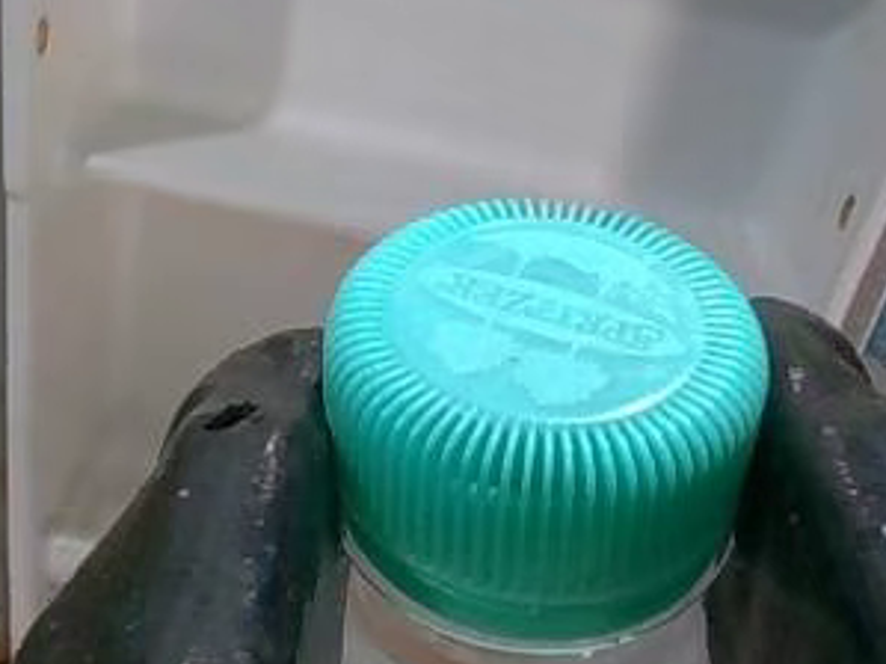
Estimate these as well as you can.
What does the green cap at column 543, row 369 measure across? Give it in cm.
The width of the green cap at column 543, row 369 is 2.9 centimetres.
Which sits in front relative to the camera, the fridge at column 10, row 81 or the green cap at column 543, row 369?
Between the fridge at column 10, row 81 and the green cap at column 543, row 369, the one more in the foreground is the green cap.
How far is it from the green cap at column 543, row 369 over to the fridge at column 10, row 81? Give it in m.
The actual distance between the green cap at column 543, row 369 and the fridge at column 10, row 81 is close to 0.440 metres.
